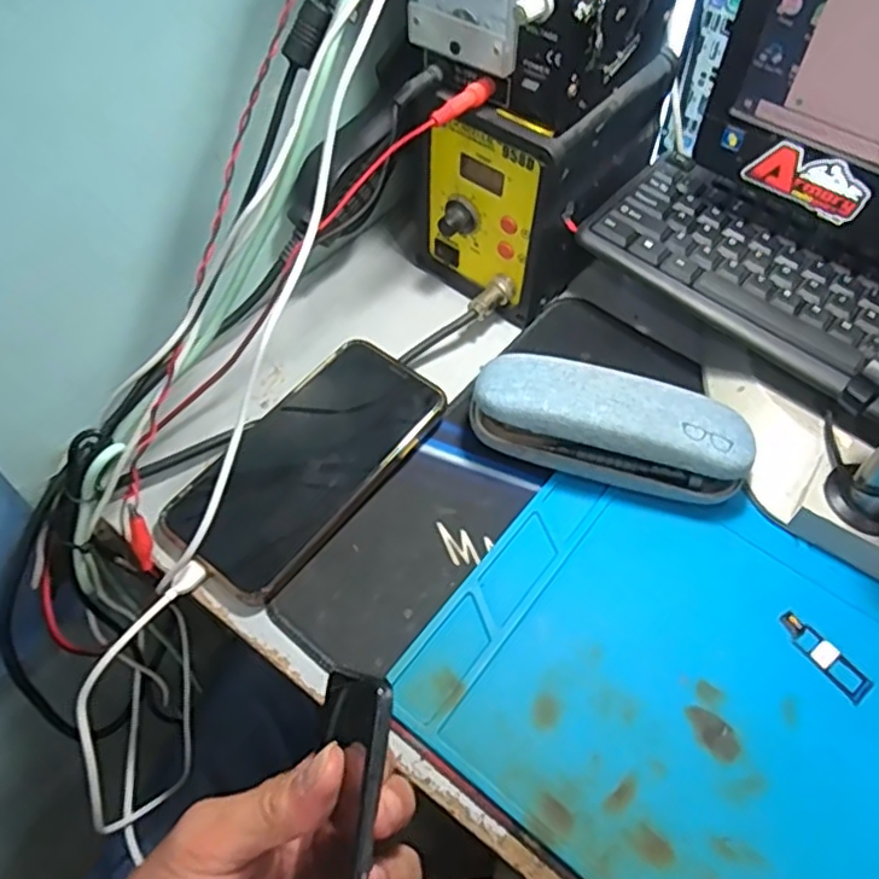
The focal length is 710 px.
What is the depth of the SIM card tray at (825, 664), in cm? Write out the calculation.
Edge pixels: (782, 614), (865, 696)
Actual size ≈ 5.9 cm
Apparent size = √((865 - 782)² + (696 - 614)²) = 117 px
Depth = focal length · actual size / apparent size = 710 · 5.9 / 117 = 35.8 cm
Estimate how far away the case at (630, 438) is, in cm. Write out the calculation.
Edge pixels: (472, 391), (754, 461)
Actual size ≈ 16.9 cm
Apparent size = √((754 - 472)² + (461 - 391)²) = 291 px
Depth = focal length · actual size / apparent size = 710 · 16.9 / 291 = 41.2 cm
